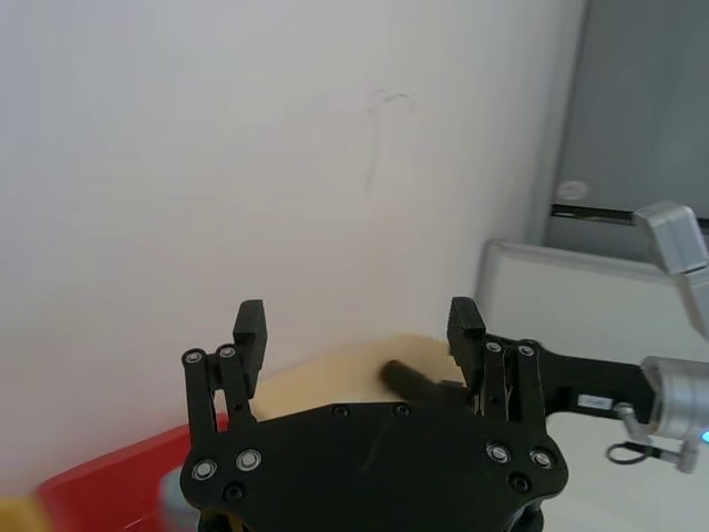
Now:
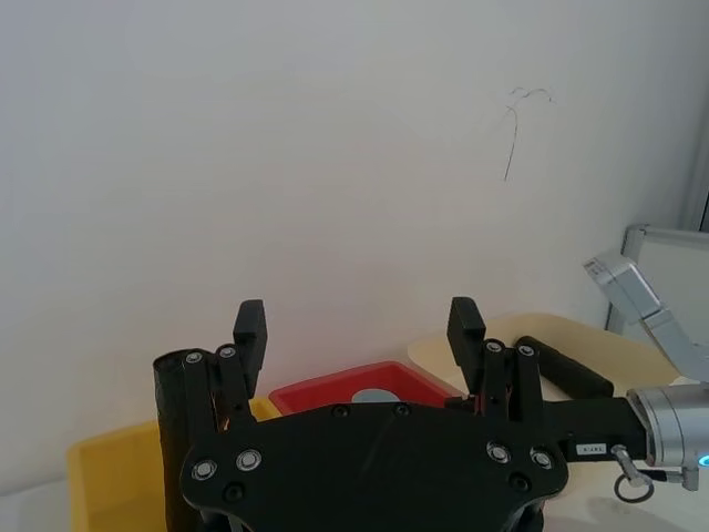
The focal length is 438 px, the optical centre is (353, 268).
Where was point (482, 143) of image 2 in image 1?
[340, 144]
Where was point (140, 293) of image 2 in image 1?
out of view
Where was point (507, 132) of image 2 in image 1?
[368, 134]
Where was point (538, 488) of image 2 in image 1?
on the gripper
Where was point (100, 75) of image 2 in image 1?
out of view
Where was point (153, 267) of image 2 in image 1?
out of view
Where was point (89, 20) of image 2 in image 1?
out of view
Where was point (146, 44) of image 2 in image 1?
out of view
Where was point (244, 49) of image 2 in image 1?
out of view
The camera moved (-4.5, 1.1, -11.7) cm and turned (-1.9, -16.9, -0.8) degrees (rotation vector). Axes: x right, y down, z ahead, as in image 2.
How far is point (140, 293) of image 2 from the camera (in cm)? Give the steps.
In image 1: out of view, so can't triangulate
Depth ≈ 41.1 cm
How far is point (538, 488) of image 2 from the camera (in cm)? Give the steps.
In image 1: it moves with the camera, so can't triangulate
Depth ≈ 10.3 cm
